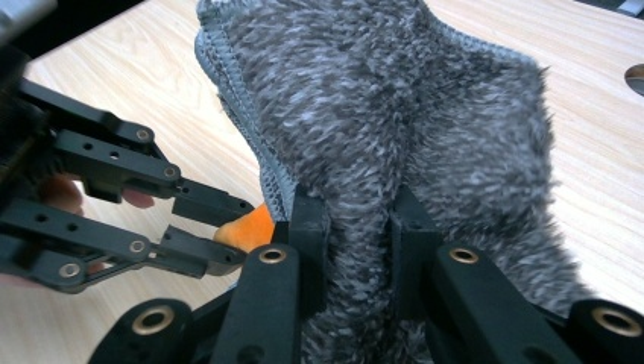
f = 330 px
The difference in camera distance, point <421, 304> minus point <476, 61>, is -39 mm.
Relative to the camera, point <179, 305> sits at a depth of 61 mm.
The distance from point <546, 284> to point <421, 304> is 46 mm.
